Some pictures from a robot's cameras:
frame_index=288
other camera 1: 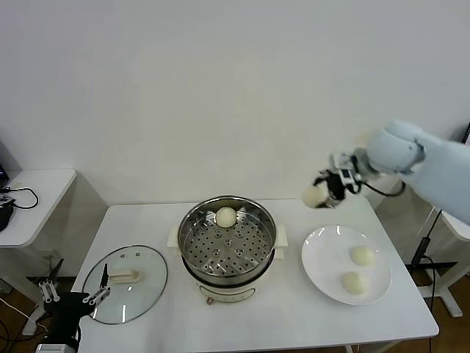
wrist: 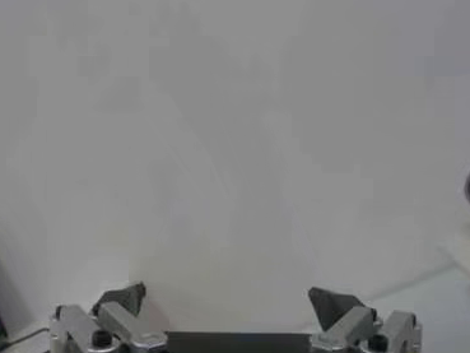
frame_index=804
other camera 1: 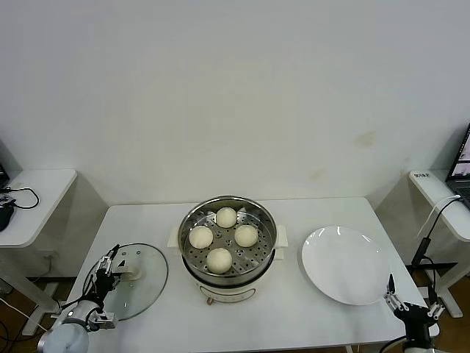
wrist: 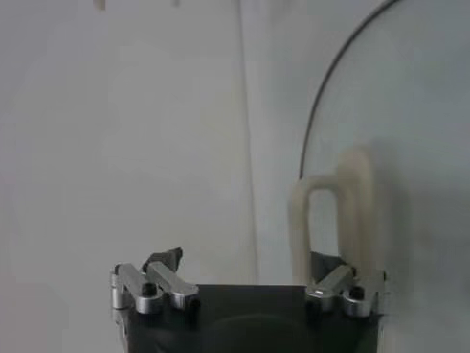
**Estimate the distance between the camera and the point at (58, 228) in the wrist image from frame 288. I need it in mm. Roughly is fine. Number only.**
729

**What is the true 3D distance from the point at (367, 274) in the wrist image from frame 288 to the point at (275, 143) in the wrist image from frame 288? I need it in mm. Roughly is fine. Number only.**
265

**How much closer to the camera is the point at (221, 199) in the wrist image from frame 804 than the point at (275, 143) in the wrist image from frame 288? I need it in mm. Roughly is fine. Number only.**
136

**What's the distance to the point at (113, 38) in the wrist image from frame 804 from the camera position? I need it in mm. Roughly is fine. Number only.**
521

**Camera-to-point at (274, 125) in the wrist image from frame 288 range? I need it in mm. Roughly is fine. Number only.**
672

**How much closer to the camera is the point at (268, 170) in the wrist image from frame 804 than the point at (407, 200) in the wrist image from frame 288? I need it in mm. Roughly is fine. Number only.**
221

